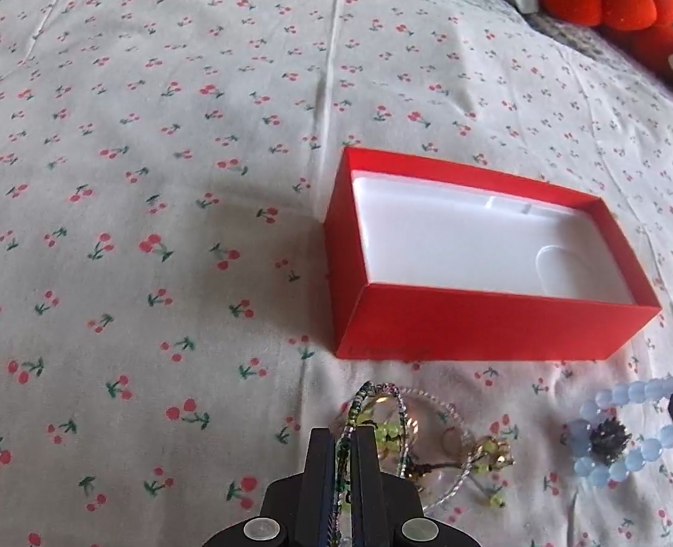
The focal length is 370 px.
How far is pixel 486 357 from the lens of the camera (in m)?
0.22

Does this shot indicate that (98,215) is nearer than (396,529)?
No

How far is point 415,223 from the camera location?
0.23 metres

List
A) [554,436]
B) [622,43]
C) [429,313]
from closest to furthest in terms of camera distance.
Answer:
[429,313] → [554,436] → [622,43]

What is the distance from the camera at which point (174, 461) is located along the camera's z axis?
16.2cm

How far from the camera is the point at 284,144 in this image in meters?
0.29

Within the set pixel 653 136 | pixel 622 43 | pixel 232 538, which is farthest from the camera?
pixel 622 43

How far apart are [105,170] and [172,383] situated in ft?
0.48

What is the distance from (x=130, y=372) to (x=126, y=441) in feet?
0.10

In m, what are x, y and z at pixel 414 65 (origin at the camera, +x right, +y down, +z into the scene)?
(0.073, -0.200, 0.389)

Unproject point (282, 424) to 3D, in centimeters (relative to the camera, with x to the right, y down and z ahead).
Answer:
(-2.4, 6.4, 18.3)

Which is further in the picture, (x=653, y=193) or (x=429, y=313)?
(x=653, y=193)

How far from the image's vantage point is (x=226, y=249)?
0.742ft

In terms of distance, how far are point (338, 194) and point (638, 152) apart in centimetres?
42.7

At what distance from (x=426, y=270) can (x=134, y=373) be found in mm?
143

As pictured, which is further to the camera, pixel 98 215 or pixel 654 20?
pixel 654 20

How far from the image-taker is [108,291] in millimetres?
197

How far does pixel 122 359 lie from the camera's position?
7.08 inches

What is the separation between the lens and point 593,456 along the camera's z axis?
19.9 cm

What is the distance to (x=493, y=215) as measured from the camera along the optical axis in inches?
9.79

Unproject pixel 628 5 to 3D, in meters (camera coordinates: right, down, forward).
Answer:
(0.535, -0.523, 0.586)

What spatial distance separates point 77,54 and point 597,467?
500 mm

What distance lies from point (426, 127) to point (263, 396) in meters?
0.24
